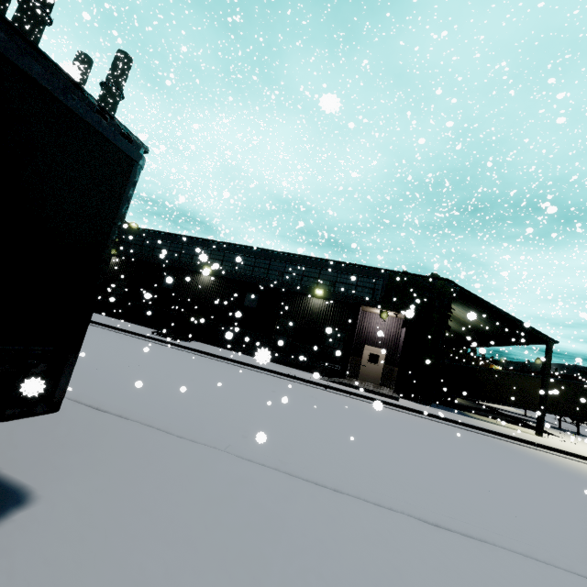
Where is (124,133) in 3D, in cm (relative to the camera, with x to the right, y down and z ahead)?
(-171, -162, 297)

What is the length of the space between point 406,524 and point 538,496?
5906 mm

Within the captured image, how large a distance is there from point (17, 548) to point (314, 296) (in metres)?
18.8

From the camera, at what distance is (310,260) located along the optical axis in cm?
2120

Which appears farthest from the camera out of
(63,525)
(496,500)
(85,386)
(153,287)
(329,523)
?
(153,287)

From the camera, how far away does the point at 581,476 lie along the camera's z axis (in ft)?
34.4

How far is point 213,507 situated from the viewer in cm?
335

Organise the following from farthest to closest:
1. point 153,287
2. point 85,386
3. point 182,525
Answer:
point 153,287 → point 85,386 → point 182,525

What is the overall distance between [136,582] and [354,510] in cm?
282

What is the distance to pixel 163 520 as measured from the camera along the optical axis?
2.96m

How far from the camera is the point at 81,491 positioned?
3.10 meters

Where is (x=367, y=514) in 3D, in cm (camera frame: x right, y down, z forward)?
(101, 302, 401)

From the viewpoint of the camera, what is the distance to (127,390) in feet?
25.0

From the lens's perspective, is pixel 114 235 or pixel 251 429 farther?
pixel 251 429

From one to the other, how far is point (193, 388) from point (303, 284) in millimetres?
12897

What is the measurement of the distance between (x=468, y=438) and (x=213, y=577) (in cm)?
1308

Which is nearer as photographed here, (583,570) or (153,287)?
(583,570)

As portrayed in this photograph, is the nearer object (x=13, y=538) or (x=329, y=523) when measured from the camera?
(x=13, y=538)

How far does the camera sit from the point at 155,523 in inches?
114

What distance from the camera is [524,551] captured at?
4.00m

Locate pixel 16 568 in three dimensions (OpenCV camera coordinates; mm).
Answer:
(-2020, 2000, 2137)

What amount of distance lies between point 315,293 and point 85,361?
46.2 feet

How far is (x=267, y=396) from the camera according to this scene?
10.8 meters
